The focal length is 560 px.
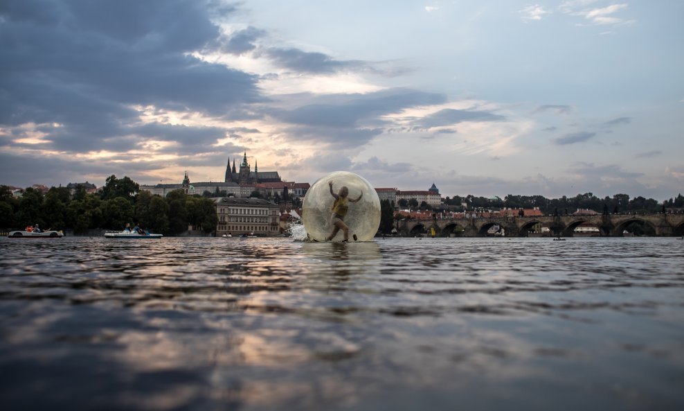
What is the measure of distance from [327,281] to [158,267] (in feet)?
16.9

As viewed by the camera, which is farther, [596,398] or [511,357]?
[511,357]

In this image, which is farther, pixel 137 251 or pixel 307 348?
pixel 137 251

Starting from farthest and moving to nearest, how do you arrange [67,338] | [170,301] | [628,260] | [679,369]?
[628,260] > [170,301] > [67,338] > [679,369]

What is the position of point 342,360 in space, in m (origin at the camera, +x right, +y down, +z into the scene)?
(0.00, 0.96, 3.42)

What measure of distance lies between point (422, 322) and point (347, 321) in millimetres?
652

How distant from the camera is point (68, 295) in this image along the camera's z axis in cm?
669

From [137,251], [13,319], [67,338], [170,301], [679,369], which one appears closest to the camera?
[679,369]

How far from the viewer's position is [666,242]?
48.8 m

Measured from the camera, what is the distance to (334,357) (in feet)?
11.5

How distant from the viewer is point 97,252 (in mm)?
19750

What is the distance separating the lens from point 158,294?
6.80m

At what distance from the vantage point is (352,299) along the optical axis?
6.26 metres

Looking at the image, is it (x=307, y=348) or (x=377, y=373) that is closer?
(x=377, y=373)

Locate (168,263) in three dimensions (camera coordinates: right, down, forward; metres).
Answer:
(-4.25, 1.41, 13.61)

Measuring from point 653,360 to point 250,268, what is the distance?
9037 millimetres

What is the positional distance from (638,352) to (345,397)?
7.26 feet

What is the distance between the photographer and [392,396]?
2748 millimetres

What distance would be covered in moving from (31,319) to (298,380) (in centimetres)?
322

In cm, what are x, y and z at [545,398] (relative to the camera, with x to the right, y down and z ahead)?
(101, 95, 274)

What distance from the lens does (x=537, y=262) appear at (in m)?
15.0

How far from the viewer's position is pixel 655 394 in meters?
2.80

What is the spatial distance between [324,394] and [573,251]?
933 inches
